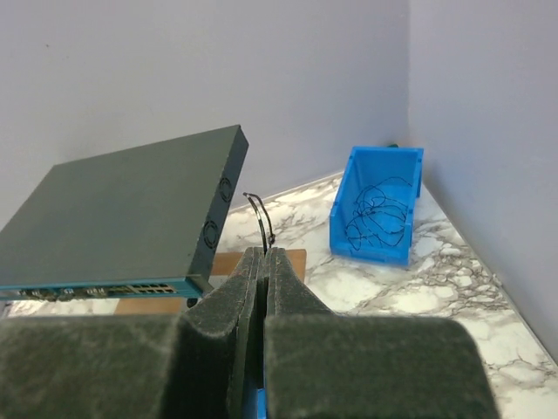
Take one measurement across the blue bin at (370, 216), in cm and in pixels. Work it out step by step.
Actual size ≈ 15.0 cm
Edge pixels: (336, 195), (414, 207)
Size in pixels = sqrt((414 - 336)^2 + (207 - 195)^2) = 79 px
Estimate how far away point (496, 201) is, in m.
0.575
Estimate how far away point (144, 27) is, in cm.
58.2
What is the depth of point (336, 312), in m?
0.656
